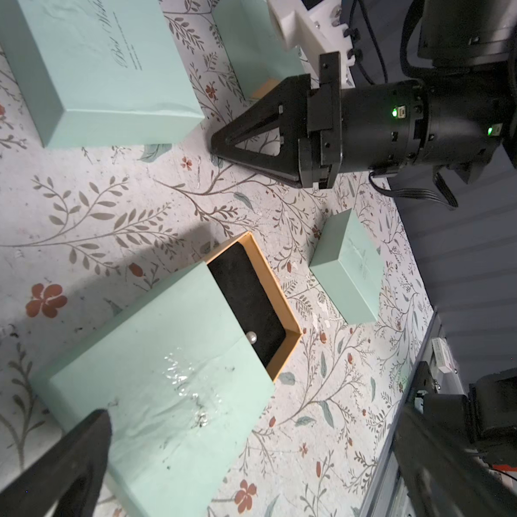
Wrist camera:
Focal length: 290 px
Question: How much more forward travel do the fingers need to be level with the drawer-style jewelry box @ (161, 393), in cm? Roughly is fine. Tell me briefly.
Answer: About 3 cm.

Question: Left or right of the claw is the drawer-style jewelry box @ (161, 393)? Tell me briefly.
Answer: The drawer-style jewelry box @ (161, 393)? left.

